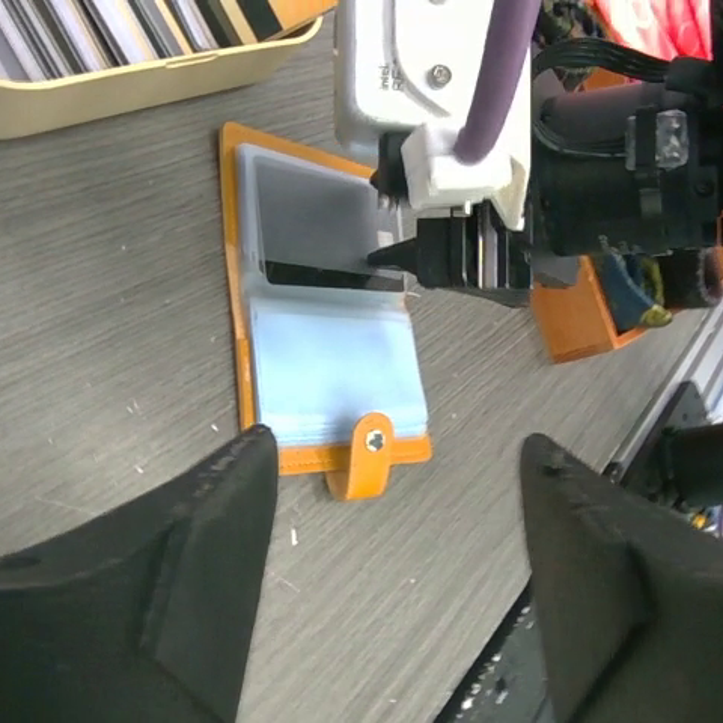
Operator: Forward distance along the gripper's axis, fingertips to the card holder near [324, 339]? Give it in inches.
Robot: 4.6 in ahead.
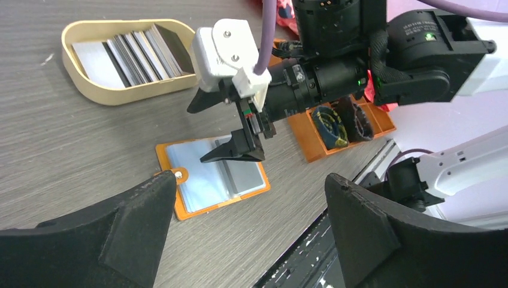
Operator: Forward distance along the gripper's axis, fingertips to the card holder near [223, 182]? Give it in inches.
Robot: 4.4 in ahead.
